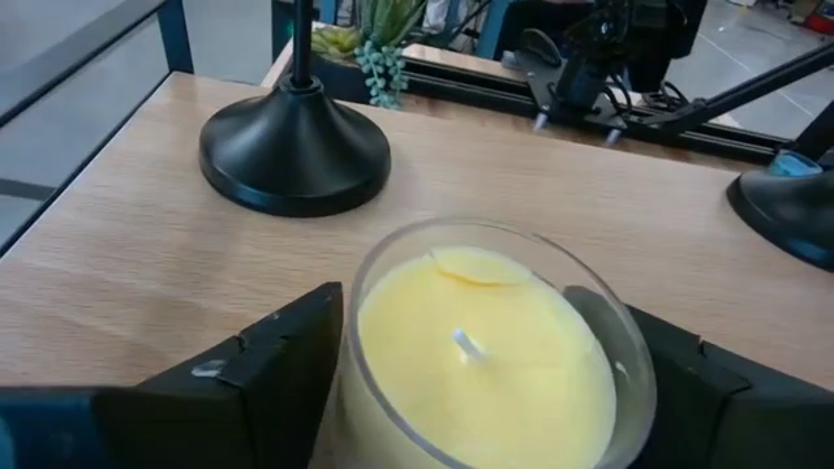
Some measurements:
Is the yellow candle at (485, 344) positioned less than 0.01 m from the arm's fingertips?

no

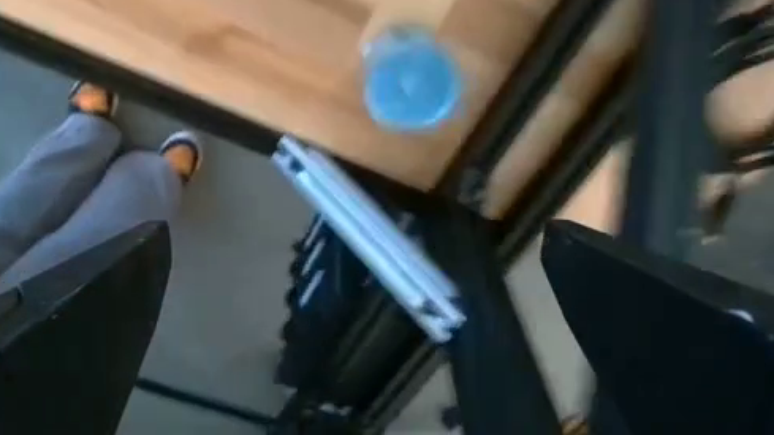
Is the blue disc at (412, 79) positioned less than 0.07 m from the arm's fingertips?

no

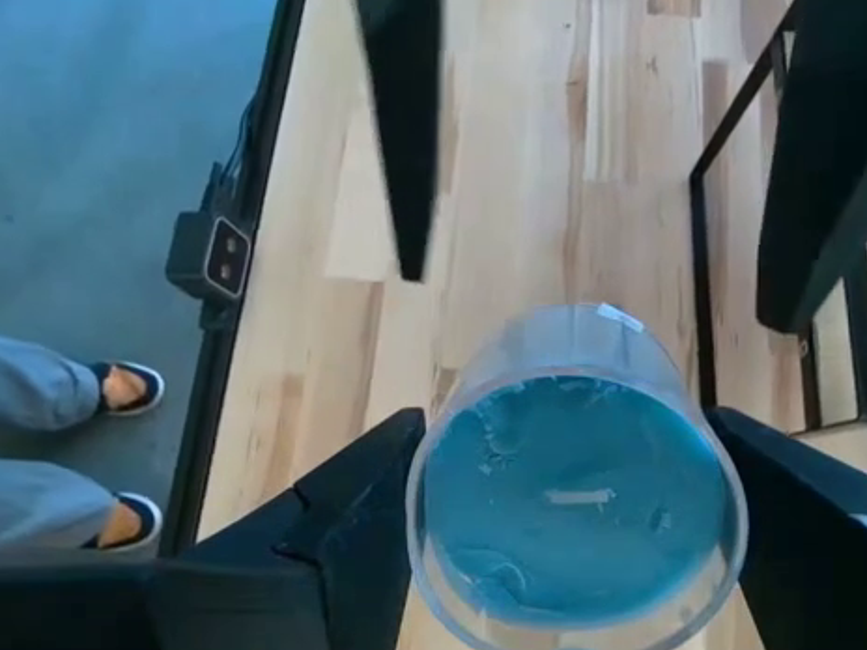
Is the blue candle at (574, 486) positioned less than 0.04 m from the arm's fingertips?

yes

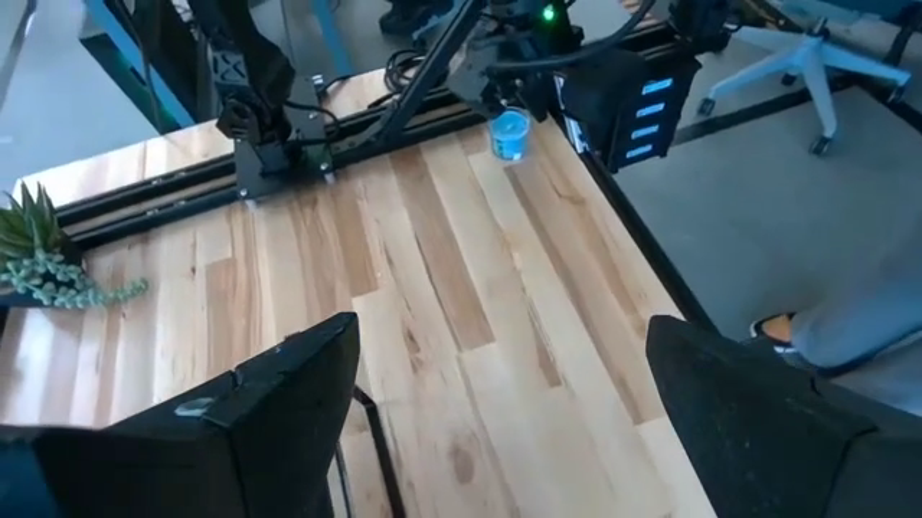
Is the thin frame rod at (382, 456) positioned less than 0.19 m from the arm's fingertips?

no

